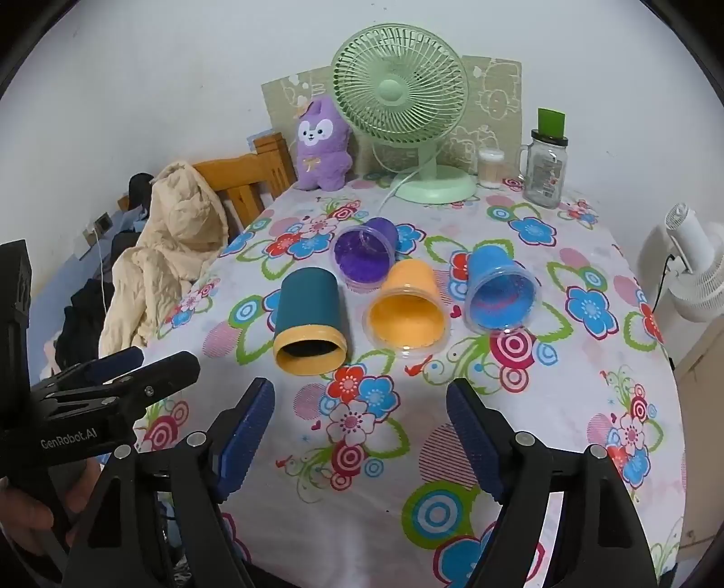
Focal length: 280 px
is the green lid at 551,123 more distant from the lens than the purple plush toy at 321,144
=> No.
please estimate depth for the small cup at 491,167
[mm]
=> 456
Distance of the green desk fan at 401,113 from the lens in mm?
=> 330
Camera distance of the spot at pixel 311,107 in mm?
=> 495
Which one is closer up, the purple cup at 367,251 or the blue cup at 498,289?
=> blue cup
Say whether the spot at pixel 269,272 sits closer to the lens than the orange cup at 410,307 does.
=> No.
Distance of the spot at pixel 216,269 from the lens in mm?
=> 436
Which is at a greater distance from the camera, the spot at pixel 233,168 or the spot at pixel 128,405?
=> spot at pixel 233,168
